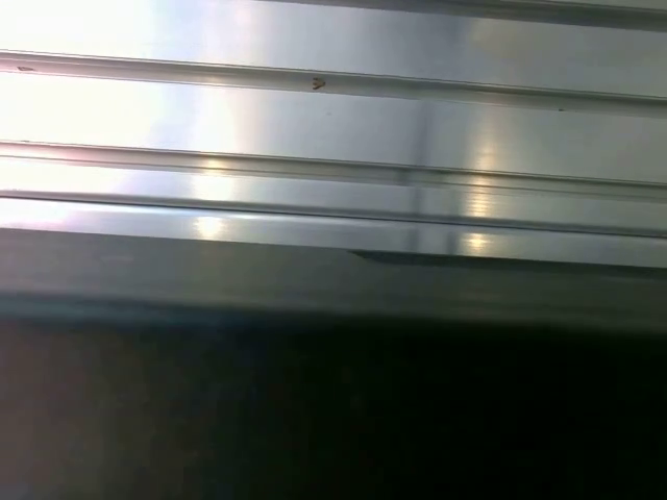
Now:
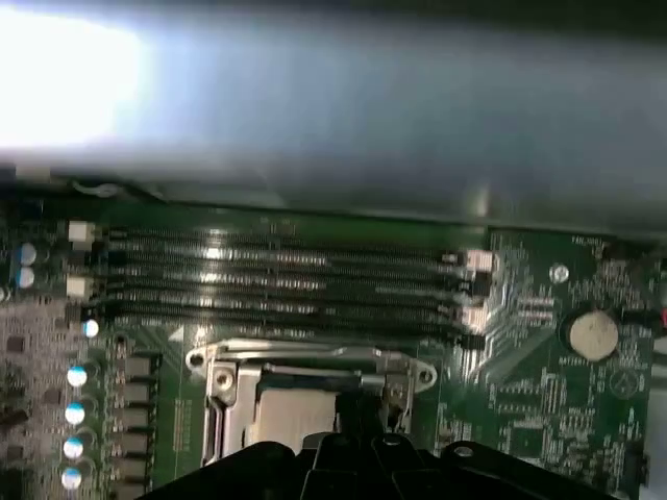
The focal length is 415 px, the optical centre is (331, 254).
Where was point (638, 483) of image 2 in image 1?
out of view
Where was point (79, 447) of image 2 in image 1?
out of view
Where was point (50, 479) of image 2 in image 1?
out of view
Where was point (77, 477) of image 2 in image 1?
out of view
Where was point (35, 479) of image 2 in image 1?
out of view
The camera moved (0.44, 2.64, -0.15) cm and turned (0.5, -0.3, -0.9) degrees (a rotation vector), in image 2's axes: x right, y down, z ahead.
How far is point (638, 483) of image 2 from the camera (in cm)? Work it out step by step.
In image 1: out of view, so can't triangulate
Depth ~ 17.2 cm
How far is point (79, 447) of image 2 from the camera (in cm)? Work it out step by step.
In image 1: out of view, so can't triangulate
Depth ~ 16.1 cm
